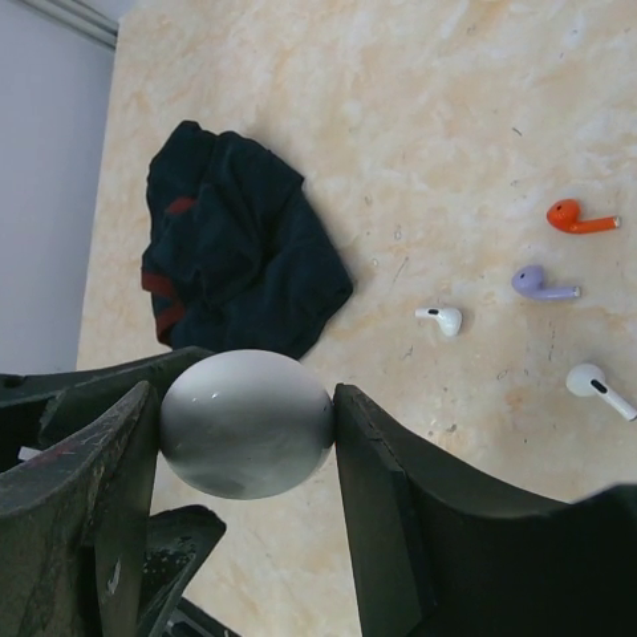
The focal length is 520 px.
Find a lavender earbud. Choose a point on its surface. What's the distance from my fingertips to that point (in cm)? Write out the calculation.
Where the fingertips would meet: at (254, 393), depth ≈ 14.9 cm
Lavender earbud: at (528, 279), depth ≈ 27.1 cm
Ahead = object depth - fingertip depth = 27.1 - 14.9 = 12.2 cm
Right of the fingertips ≈ 14.0 cm
Down from the fingertips ≈ -4.3 cm
Distance = √(ahead² + right² + down²) = √(12.2² + 14.0² + (-4.3)²) = 19.1 cm
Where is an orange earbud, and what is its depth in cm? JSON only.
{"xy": [564, 212], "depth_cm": 26.2}
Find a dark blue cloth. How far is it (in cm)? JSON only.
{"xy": [243, 271], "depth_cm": 39.7}
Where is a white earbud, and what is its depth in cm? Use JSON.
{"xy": [584, 381], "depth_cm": 25.0}
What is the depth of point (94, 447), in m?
0.095
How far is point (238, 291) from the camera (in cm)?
40.0
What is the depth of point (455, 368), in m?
0.305
